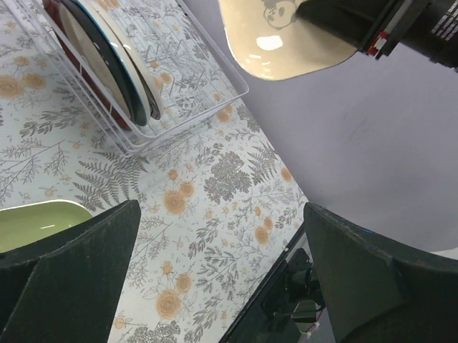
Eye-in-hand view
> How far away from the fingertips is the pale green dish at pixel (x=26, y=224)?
12.4 inches from the fingertips.
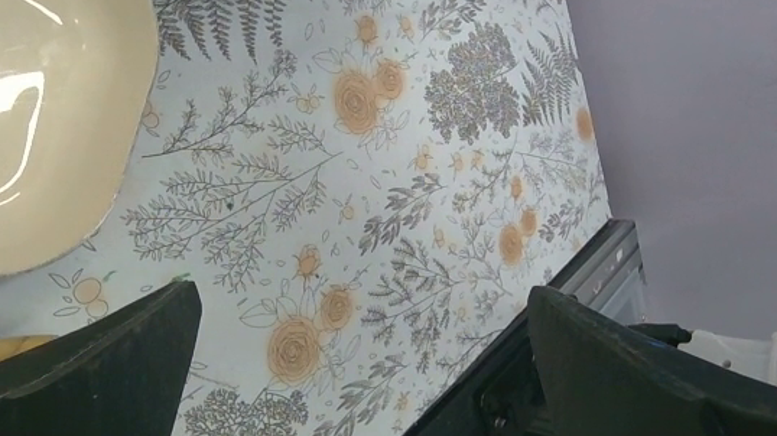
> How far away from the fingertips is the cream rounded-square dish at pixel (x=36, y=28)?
7.3 inches from the fingertips.
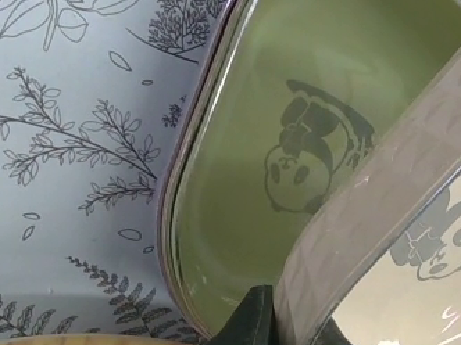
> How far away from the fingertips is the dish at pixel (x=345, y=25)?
4.6 inches from the fingertips.
